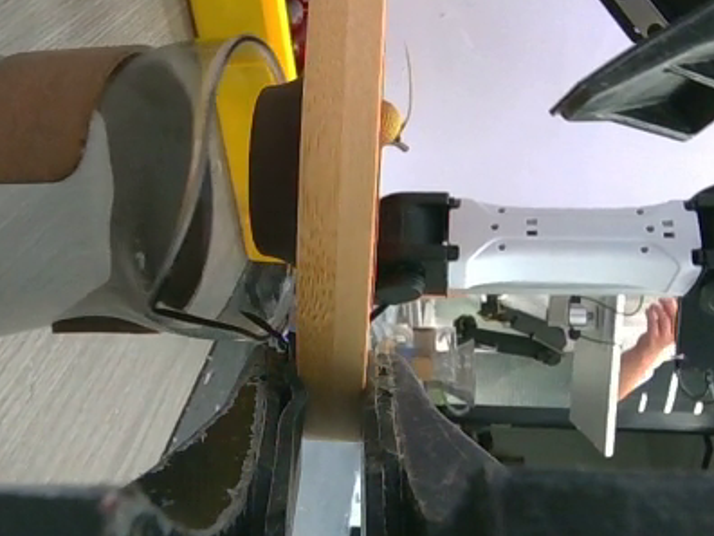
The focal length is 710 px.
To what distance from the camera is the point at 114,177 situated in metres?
0.139

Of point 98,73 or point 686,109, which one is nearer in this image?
point 98,73

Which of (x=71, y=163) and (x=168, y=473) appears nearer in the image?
(x=168, y=473)

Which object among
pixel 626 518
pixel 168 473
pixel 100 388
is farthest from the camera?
pixel 100 388

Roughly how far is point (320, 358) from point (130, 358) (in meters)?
0.276

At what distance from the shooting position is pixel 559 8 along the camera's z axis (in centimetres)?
76.2

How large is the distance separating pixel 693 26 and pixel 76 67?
17.1cm

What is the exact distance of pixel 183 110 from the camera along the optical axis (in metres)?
0.140

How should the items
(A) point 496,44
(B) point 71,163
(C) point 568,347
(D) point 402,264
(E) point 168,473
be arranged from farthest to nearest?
(C) point 568,347
(A) point 496,44
(D) point 402,264
(B) point 71,163
(E) point 168,473

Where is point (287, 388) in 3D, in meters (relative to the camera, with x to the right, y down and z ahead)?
(-0.011, 0.020, 0.116)

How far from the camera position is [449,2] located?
78.0 centimetres

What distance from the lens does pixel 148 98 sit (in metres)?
0.144

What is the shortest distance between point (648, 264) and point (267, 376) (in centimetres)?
49.2

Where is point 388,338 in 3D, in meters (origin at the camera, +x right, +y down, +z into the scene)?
(0.042, 0.096, 0.969)

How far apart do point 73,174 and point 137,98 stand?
0.020 meters

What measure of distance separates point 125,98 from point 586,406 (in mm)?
1266

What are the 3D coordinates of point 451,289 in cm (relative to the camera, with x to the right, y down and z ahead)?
(7.8, 1.8, 59.1)

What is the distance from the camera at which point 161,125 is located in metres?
0.140

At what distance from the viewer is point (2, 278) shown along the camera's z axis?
0.151 metres

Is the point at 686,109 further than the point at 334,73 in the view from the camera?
Yes

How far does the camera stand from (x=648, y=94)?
231 millimetres

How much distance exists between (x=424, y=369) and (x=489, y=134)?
0.315 m

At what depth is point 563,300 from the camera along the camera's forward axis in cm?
119.8
